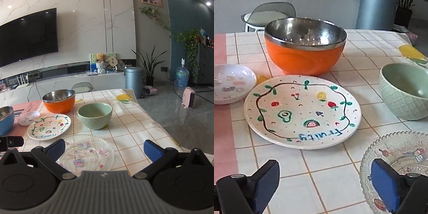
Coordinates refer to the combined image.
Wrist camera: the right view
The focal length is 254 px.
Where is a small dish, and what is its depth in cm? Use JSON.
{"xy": [223, 84], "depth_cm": 34.1}
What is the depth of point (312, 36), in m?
0.403
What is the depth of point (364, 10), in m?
1.477
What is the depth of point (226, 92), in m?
0.328
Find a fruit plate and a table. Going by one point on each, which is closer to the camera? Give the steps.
Fruit plate: pixel (302, 112), depth ≈ 31.0 cm
Table: pixel (392, 40), depth ≈ 58.0 cm
Depths: 31.0 < 58.0
Answer: fruit plate
